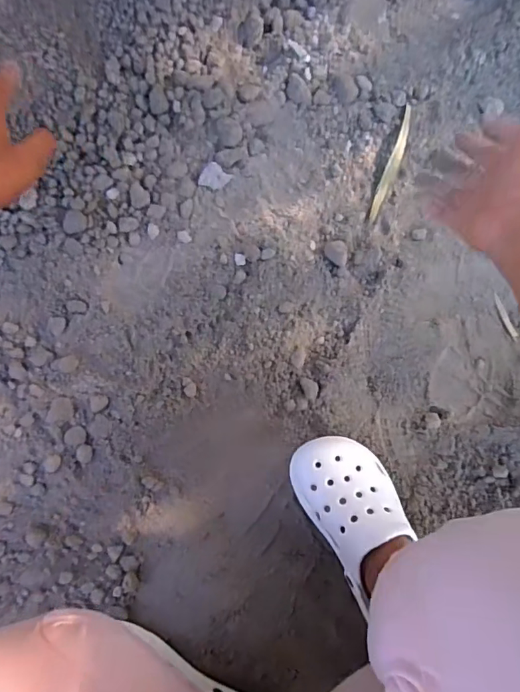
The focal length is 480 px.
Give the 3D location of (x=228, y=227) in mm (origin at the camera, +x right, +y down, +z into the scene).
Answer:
(-39, -144, 610)

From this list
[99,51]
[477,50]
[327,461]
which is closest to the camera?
[327,461]

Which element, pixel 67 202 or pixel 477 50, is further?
pixel 477 50

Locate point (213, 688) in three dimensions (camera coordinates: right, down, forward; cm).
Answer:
(-5.0, 37.0, 49.4)

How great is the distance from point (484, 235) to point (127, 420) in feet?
1.404

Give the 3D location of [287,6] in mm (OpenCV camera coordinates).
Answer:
(36, -432, 650)

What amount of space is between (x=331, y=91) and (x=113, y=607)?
26.84 inches

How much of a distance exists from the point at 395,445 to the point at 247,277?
0.278 meters

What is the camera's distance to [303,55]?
637mm

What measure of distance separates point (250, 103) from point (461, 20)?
1.068 feet

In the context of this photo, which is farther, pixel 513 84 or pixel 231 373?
pixel 513 84

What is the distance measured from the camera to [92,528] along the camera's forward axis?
560 mm

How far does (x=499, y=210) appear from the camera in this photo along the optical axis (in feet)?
1.344

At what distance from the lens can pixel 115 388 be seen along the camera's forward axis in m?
0.578

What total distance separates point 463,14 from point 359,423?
0.581 meters

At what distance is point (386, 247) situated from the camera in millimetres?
637

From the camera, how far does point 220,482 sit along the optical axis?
571mm

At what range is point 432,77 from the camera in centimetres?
66.4

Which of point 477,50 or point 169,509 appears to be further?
point 477,50

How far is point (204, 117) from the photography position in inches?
24.30

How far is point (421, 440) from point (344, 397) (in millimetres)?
111

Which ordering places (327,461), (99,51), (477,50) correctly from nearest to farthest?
(327,461) → (99,51) → (477,50)

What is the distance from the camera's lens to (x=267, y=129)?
0.631 meters
